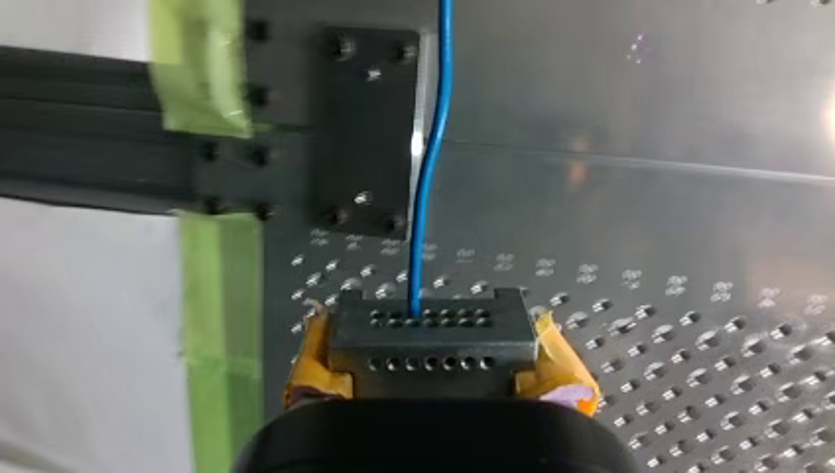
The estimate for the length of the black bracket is 0.10 meters.
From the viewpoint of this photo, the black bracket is 0.29 meters away.
